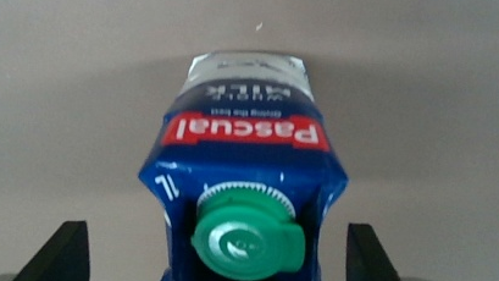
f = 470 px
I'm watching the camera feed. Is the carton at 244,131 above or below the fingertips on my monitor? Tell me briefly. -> The carton at 244,131 appears above the fingertips in the picture.
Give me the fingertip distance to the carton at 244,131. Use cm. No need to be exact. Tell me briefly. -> The carton at 244,131 is 4 cm away.
